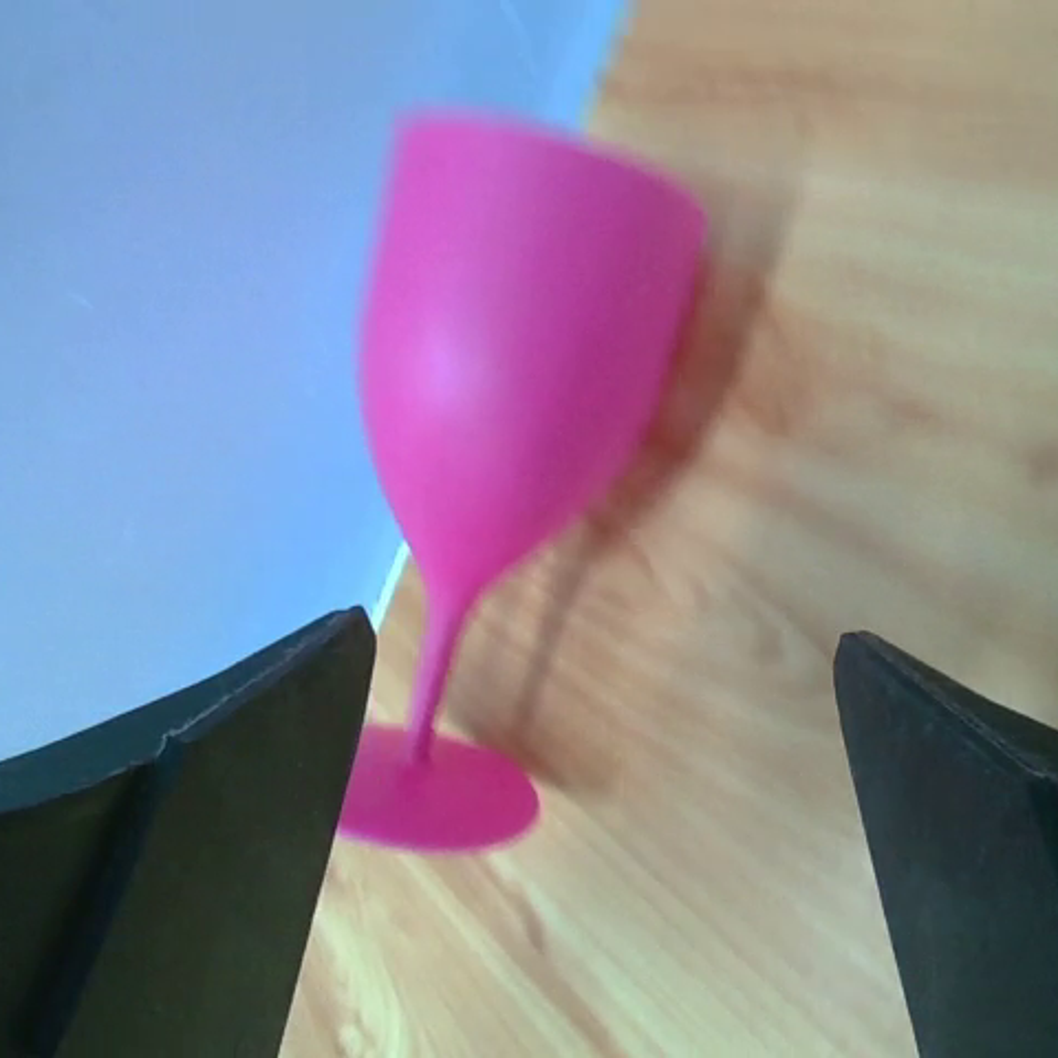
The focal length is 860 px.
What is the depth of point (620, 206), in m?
0.18
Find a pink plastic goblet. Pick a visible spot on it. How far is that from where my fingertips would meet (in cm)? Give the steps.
Where the fingertips would meet: pixel (597, 644), depth ≈ 14.9 cm
Pink plastic goblet: pixel (536, 258), depth ≈ 18.4 cm
Forward = object depth - fingertip depth = 18.4 - 14.9 = 3.5 cm
Right of the fingertips ≈ -1.3 cm
Down from the fingertips ≈ -7.8 cm
Distance = sqrt(forward^2 + right^2 + down^2) = sqrt(3.5^2 + (-1.3)^2 + (-7.8)^2) = 8.6 cm
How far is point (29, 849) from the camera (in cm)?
6.3
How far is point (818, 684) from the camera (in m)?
0.21
